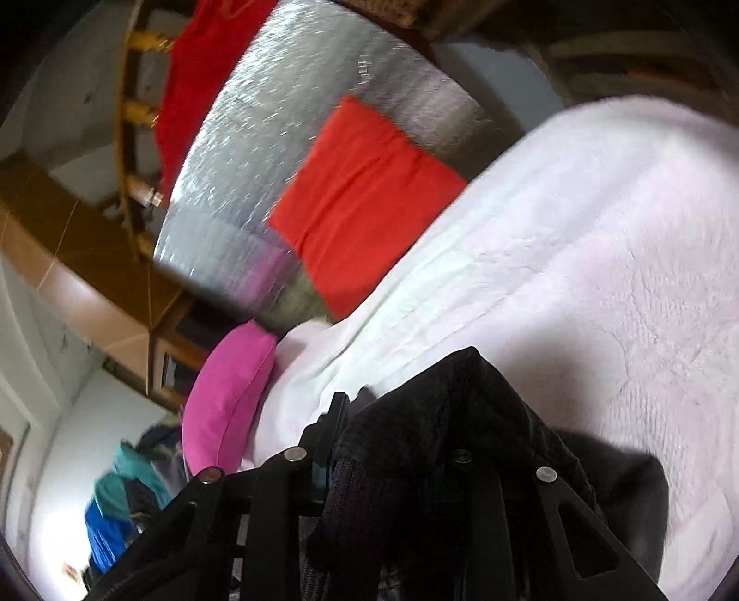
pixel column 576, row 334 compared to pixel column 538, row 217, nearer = pixel column 576, row 334
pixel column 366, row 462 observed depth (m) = 0.071
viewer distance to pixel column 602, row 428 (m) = 0.105
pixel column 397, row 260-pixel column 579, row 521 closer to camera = pixel column 579, row 521
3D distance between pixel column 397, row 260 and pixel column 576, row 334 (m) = 0.393
